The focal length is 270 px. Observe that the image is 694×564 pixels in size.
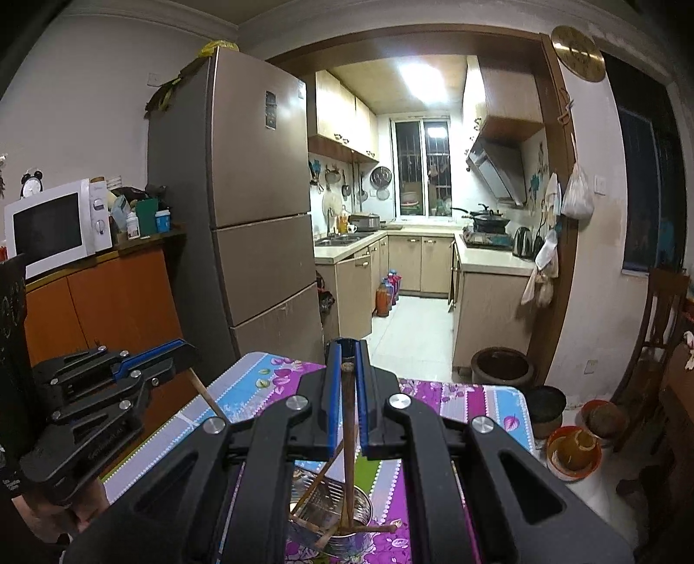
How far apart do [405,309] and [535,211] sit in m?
1.702

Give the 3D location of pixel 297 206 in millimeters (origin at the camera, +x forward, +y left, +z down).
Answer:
(1144, 227, -360)

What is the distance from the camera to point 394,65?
1.619 metres

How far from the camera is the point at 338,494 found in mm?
259

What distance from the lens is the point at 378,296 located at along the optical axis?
2.641 metres

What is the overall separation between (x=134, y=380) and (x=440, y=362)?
6.558 feet

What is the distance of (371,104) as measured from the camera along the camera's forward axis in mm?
2592

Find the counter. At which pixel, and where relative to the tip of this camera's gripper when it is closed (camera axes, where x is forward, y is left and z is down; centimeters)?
(477, 404), offset (37.4, -28.8, 22.5)

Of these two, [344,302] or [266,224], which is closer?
[266,224]

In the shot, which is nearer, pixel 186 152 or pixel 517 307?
pixel 186 152

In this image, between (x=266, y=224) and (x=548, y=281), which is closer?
(x=266, y=224)

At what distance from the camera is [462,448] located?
0.060 meters

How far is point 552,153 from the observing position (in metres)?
0.968

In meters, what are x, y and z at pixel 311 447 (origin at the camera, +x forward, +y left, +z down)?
(0.060, 0.010, 0.042)

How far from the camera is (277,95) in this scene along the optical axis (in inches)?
34.66

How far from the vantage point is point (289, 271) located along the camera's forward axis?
1131 millimetres

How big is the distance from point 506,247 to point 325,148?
1.760 m

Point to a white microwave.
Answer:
[52,226]

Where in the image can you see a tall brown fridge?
(260, 217)

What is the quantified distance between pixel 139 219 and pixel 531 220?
216.8cm
